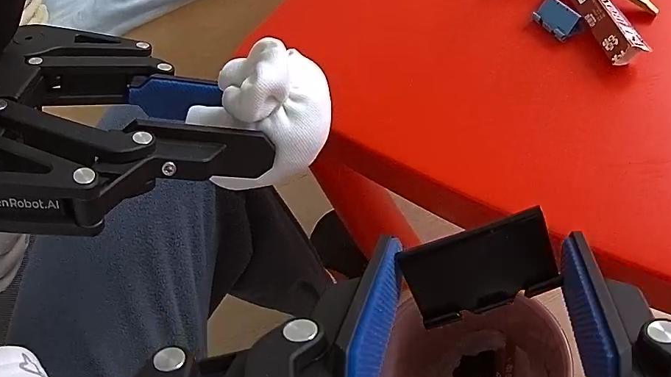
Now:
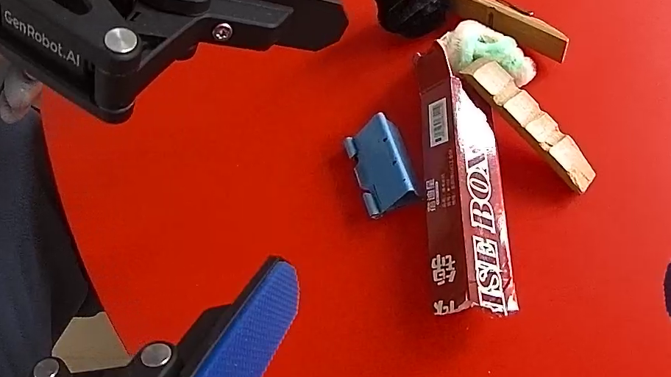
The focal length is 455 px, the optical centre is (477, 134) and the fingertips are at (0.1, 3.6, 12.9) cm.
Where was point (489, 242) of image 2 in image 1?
[627, 27]
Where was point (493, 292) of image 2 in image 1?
[638, 42]
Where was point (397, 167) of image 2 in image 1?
[569, 11]
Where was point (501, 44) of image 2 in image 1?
out of view
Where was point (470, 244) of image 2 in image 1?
[620, 25]
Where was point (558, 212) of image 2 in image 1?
[650, 23]
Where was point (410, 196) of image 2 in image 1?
[580, 22]
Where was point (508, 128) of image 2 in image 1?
out of view
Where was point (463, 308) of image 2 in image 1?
[628, 51]
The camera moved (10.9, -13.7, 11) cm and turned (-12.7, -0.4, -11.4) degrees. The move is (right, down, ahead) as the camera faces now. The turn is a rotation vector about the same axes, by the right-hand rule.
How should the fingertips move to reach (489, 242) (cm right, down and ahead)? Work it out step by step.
Match in image 1: (627, 27)
Lens distortion: small
With the camera's turn undone = (627, 27) rotated by (12.7, 0.4, 11.4) degrees = (672, -51)
Parallax in y = -51 − 242 = -293 px
Pixels from centre = -51 − 134 = -185 px
Depth = (focal length × move down − pixels from centre × move ahead) / parallax = (455 × (-13.7) − (-185) × 11) / (-293) = (-6233.5 − (-2035)) / (-293) = -4198.5 / (-293) = 14.3 cm
Right of the camera = (x − centre x) × depth / focal length = (489 − 477) × 14.3 / 455 = 0.4 cm
Down from the camera = (y − centre y) × depth / focal length = (242 − 134) × 14.3 / 455 = 3.4 cm
Offset = (right, down, depth) − fingertips = (0.4, 3.4, 14.3) − (0.1, 3.6, 12.9) = (0.3, -0.2, 1.4) cm
Between the fingers? maybe
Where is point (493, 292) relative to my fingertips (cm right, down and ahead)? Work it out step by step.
Match in image 1: (638, 42)
Lens distortion: small
With the camera's turn undone = (638, 42) rotated by (12.7, 0.4, 11.4) degrees = (679, -32)
Parallax in y = -32 − 292 = -324 px
Pixels from centre = -32 − 134 = -166 px
Depth = (focal length × move down − pixels from centre × move ahead) / parallax = (455 × (-13.7) − (-166) × 11) / (-324) = (-6233.5 − (-1826)) / (-324) = -4407.5 / (-324) = 13.6 cm
Right of the camera ≈ 0.5 cm
Down from the camera ≈ 4.9 cm
Offset = (right, down, depth) − fingertips = (0.5, 4.9, 13.6) − (0.1, 3.6, 12.9) = (0.4, 1.3, 0.7) cm
Between the fingers? maybe
